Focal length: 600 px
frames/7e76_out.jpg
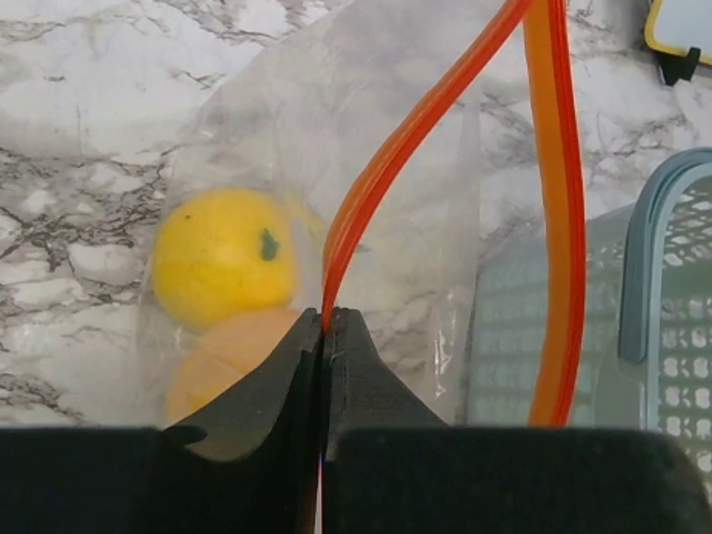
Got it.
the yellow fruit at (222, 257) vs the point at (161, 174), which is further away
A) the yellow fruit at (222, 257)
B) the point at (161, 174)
B)
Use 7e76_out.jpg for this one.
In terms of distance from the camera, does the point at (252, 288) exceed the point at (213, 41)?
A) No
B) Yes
A)
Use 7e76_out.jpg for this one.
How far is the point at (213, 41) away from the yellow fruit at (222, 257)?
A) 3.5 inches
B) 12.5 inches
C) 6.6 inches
C)
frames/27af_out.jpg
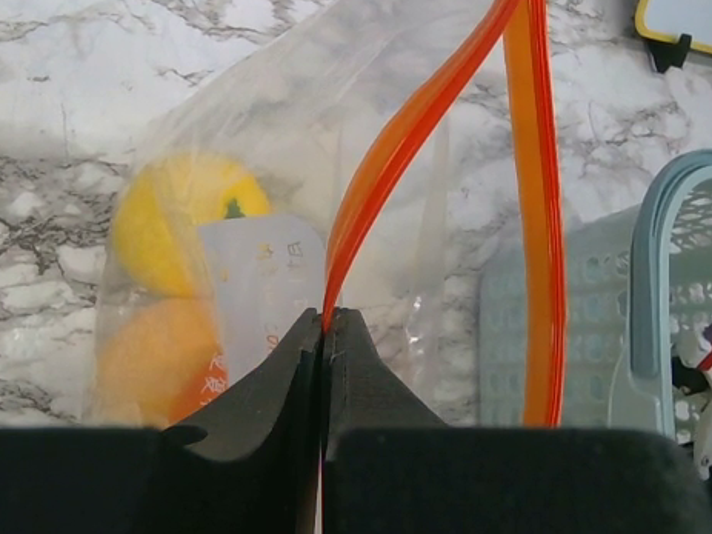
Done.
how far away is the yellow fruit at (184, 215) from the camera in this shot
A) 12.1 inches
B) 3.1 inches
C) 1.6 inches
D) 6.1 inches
A)
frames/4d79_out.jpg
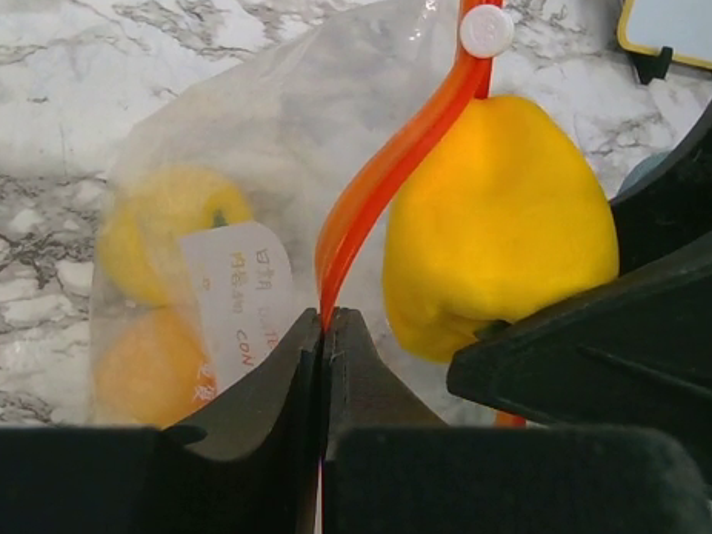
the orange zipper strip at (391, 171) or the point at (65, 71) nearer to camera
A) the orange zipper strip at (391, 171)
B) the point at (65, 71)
A)
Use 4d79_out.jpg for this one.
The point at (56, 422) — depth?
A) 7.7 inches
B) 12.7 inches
B)
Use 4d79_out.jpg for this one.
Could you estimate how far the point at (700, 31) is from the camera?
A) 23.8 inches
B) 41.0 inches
A)
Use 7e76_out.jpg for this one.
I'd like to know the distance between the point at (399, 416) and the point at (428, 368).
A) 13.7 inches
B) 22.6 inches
A)
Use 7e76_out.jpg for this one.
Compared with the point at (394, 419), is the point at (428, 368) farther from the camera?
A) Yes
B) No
A)
